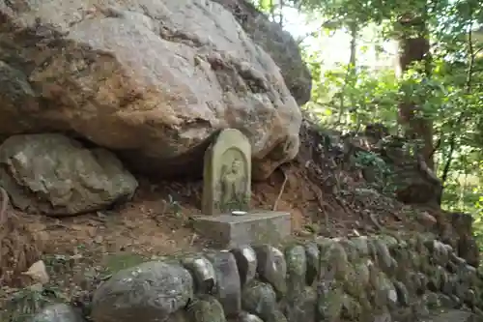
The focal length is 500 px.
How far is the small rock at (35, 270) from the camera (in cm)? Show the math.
Endpoints: (31, 265), (47, 283)
Real span ≈ 12.2 cm
Span in pixels = sqrt((47 - 31)^2 + (283 - 265)^2) = 24 px
Distance = focal length * real span / span in pixels = 500 * 12.2 / 24 = 254.2 cm
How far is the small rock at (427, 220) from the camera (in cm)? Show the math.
Endpoints: (418, 213), (435, 225)
Real span ≈ 24.3 cm
Span in pixels = sqrt((435 - 418)^2 + (225 - 213)^2) = 21 px
Distance = focal length * real span / span in pixels = 500 * 24.3 / 21 = 578.6 cm
